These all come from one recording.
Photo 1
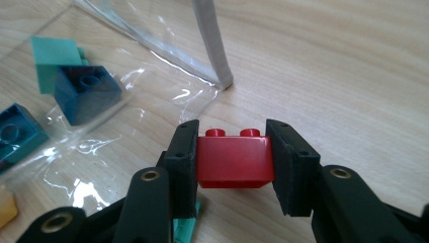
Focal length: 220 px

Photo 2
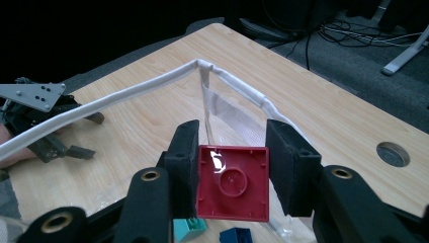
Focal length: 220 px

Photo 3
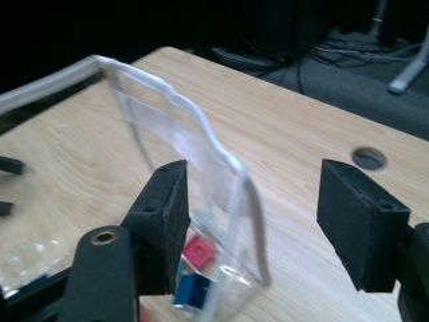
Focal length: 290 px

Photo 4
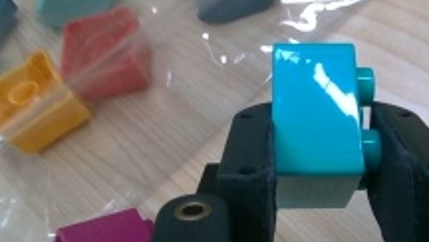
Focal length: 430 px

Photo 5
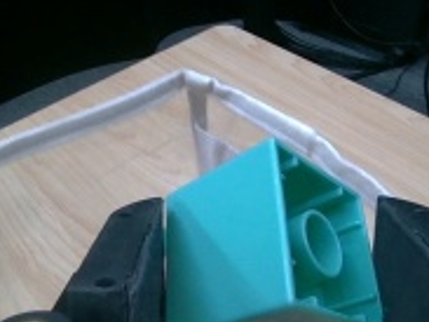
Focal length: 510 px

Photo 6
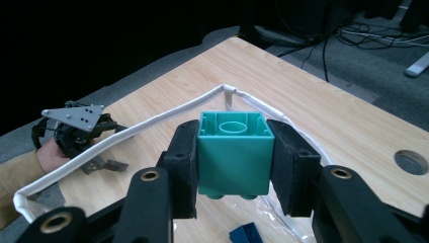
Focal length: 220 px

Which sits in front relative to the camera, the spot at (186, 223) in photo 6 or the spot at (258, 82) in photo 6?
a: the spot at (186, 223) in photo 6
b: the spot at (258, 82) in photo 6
a
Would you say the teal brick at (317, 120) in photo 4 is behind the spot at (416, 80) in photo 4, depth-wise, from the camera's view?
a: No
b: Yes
a
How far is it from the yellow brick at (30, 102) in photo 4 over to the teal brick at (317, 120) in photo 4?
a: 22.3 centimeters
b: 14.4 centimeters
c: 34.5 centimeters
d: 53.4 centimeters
b
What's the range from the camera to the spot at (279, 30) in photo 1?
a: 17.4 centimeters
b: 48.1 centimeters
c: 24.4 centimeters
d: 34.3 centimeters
a
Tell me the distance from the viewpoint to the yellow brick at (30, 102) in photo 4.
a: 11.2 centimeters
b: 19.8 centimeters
b
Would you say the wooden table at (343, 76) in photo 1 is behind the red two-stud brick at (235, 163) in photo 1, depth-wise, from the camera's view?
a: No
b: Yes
b
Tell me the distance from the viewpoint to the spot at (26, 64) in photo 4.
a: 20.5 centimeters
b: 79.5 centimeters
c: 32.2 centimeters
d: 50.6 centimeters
a
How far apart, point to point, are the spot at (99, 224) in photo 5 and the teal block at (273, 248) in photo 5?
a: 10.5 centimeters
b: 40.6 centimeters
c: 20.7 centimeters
b
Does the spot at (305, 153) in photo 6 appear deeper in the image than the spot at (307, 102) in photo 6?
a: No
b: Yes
a
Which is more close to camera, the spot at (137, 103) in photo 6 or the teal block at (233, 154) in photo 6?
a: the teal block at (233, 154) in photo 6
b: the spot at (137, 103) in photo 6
a
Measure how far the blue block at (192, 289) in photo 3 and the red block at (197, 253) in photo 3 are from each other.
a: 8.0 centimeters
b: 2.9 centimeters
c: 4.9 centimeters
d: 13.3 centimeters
c
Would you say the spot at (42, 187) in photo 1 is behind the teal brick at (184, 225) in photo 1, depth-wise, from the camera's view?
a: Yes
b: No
a
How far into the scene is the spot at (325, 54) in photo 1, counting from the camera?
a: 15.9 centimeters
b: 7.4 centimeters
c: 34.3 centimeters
a
